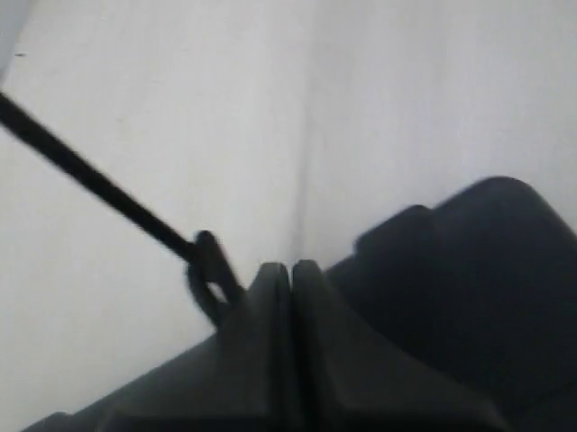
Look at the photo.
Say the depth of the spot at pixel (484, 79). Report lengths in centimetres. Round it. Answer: 23 centimetres
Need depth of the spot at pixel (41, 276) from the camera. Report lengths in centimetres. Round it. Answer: 30 centimetres
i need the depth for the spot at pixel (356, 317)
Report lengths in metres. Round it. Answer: 0.09 metres
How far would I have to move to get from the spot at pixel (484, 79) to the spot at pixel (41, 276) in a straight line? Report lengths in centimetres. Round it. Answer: 30 centimetres
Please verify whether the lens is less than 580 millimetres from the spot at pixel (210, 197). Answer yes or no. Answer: yes
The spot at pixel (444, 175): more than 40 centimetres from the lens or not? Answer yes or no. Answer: no
